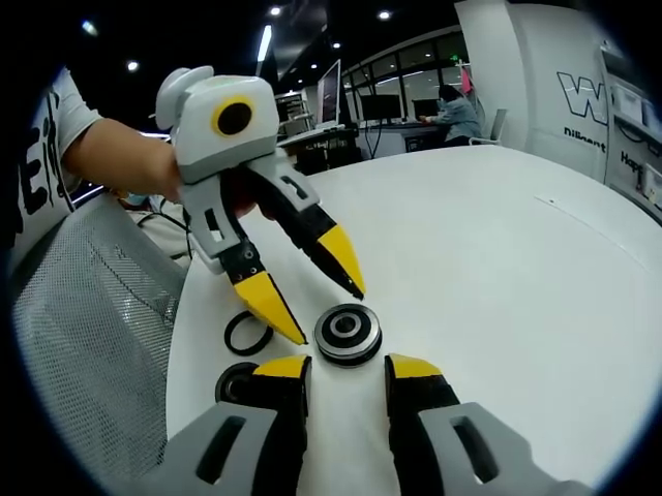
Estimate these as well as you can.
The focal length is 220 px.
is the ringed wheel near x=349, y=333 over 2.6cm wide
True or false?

True.

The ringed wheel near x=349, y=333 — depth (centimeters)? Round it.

13

